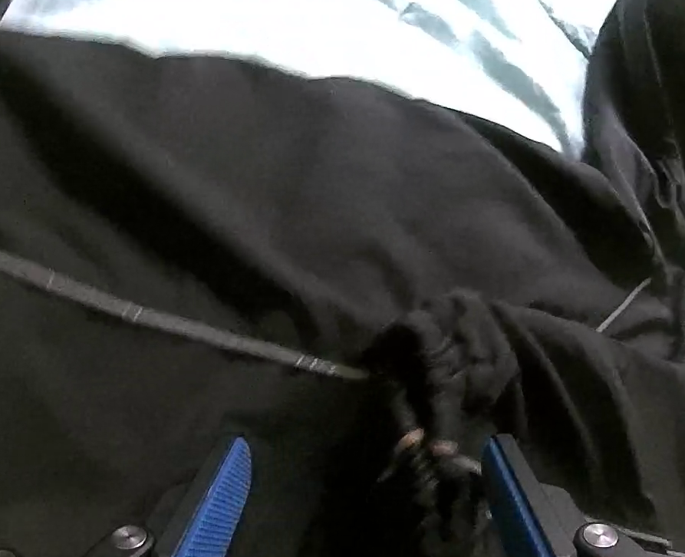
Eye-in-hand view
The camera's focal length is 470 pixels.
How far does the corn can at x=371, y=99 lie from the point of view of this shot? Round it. I can't spot any corn can.
what is distance of point x=31, y=40 to the camera
Round it. Approximately 5 inches.
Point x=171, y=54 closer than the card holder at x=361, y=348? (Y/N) I'd need a view that shows the card holder, and this one doesn't.
